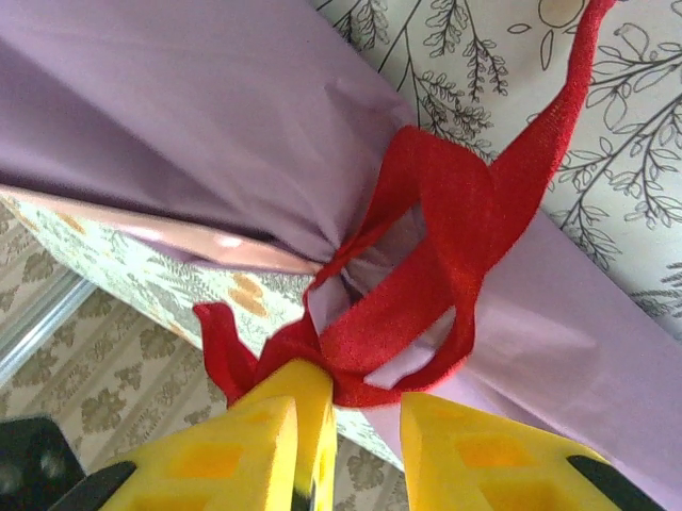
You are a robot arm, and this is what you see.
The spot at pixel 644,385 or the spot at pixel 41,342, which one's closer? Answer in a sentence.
That would be the spot at pixel 644,385.
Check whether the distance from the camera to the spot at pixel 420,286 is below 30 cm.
yes
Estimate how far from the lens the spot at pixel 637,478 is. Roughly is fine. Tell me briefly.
Estimated at 11 cm.
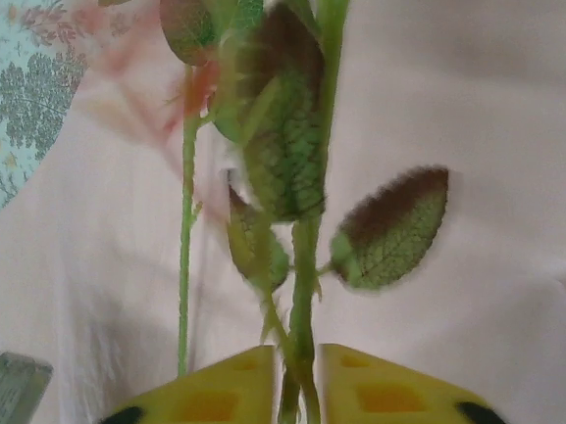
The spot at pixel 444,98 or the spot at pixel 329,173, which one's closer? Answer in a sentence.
That would be the spot at pixel 444,98.
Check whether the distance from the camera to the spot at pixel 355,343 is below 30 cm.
yes
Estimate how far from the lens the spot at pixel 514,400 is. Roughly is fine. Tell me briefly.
Estimated at 15 cm.
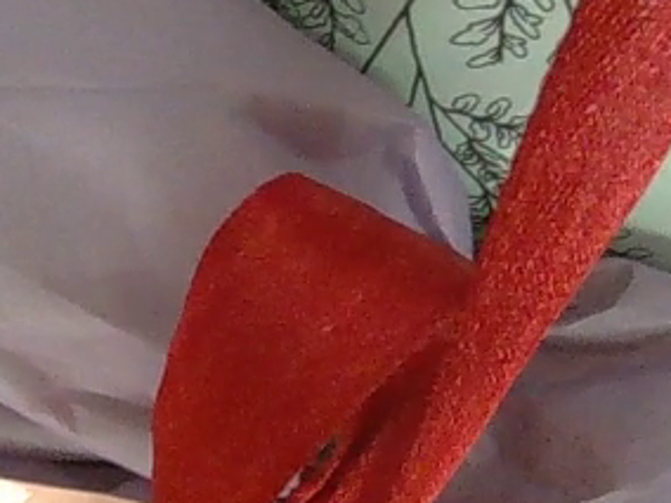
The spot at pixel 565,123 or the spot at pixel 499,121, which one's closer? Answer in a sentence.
That would be the spot at pixel 565,123.
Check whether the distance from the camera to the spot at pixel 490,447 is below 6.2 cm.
no
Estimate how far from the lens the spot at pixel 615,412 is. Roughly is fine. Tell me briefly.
Estimated at 11 cm.
